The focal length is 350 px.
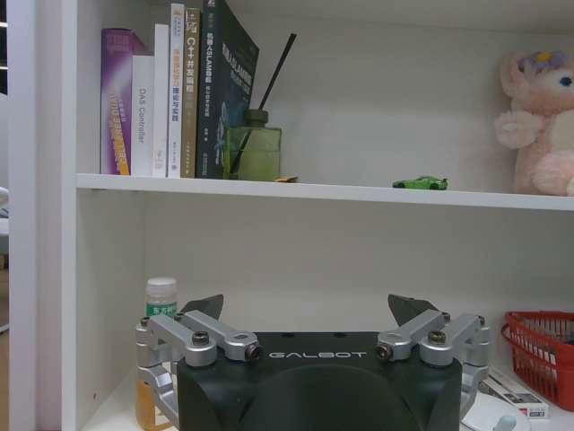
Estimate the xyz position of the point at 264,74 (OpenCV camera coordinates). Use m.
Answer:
(-0.046, -0.279, 0.671)

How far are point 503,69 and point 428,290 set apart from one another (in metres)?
0.448

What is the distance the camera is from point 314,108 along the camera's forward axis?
0.680 meters

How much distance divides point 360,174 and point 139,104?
0.410 metres

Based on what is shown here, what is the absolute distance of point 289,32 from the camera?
65.9 cm

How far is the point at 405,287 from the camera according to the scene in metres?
0.713

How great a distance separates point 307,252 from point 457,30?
520 mm

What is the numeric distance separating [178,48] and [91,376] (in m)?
0.475

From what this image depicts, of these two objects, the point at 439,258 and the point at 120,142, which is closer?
the point at 120,142

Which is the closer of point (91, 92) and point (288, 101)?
point (91, 92)

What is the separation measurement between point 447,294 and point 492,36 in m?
0.516

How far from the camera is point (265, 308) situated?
27.77 inches

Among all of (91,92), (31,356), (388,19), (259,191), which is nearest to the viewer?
(259,191)

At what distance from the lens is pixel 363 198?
1.491 feet

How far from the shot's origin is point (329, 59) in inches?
26.49

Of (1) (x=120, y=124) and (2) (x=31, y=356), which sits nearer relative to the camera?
(1) (x=120, y=124)

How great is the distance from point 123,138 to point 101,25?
0.156 meters

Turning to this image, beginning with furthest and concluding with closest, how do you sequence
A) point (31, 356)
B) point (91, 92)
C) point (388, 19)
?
point (31, 356)
point (388, 19)
point (91, 92)

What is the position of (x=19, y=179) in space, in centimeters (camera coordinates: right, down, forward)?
(-51.4, -7.9, 67.0)

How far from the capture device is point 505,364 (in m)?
0.711

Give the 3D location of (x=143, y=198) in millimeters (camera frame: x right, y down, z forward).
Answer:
(-274, -41, 665)

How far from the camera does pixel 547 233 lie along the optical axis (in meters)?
0.717

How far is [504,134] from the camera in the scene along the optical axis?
60.1cm
